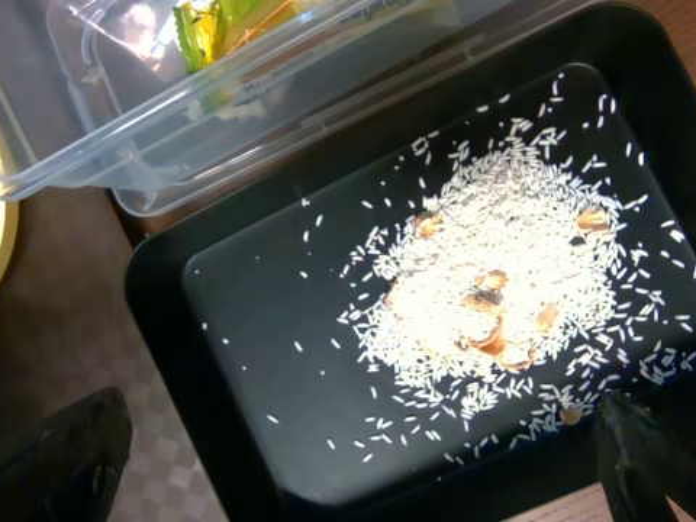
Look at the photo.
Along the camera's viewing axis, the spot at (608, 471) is 8.9 cm out.
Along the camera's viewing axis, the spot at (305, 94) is 22.8 cm out.
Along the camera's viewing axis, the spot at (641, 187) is 23.1 cm out.
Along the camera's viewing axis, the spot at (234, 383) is 26.4 cm out.
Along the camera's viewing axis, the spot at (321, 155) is 24.0 cm out.
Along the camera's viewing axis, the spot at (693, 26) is 22.8 cm out.
